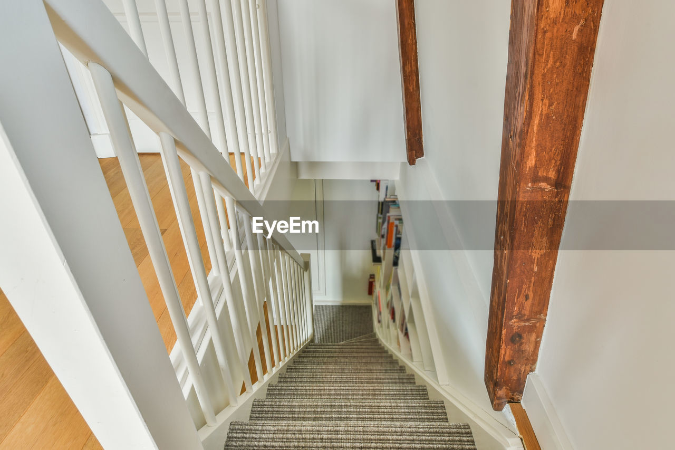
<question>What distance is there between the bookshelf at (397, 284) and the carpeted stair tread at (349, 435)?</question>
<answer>approximately 2.24 meters</answer>
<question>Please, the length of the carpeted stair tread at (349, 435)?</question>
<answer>approximately 0.70 meters</answer>
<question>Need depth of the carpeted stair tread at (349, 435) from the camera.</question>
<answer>approximately 1.36 meters</answer>
